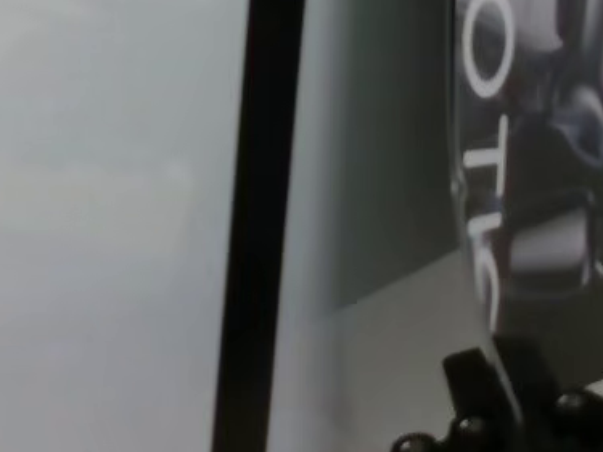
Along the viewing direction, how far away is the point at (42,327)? Estimated at 19.8 centimetres.
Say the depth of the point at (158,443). 22.1 centimetres or so.
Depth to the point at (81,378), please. Maybe 20.5 centimetres.
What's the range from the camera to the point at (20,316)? Close to 19.4 centimetres.
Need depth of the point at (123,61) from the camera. The camera is 19.9 centimetres from the point at (123,61).
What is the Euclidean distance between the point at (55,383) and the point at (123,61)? Just about 6.9 centimetres.
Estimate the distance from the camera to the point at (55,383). Maybe 20.2 centimetres.
